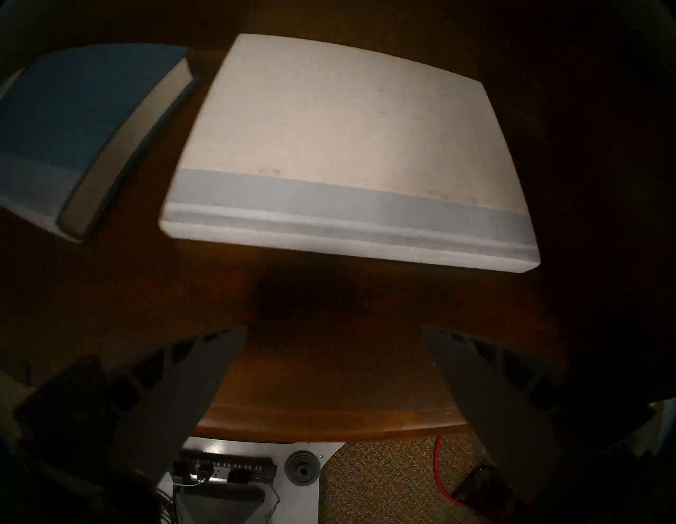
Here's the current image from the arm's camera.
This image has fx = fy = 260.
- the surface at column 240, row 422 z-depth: 12.8cm
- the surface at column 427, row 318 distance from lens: 15.5cm
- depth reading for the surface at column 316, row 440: 13.5cm
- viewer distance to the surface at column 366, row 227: 14.6cm
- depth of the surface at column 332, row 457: 75.5cm
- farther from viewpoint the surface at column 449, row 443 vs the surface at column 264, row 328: the surface at column 449, row 443
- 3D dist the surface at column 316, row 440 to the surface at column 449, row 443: 97.7cm
